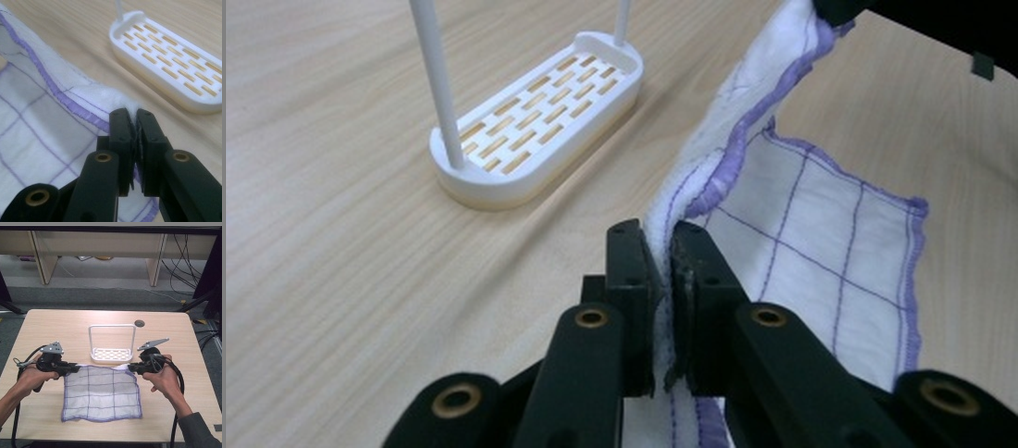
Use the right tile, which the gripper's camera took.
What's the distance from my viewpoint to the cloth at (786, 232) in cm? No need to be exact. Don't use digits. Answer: twenty-five centimetres
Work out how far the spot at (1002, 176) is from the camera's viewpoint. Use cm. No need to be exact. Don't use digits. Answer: thirty-two centimetres
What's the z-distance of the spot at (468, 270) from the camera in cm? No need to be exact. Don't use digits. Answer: twenty-one centimetres
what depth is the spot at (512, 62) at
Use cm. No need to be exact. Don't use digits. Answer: thirty centimetres
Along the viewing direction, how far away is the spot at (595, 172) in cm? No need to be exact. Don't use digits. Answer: twenty-six centimetres
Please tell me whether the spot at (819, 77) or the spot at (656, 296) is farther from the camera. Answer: the spot at (819, 77)
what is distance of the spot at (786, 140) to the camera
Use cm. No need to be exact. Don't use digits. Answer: twenty-nine centimetres
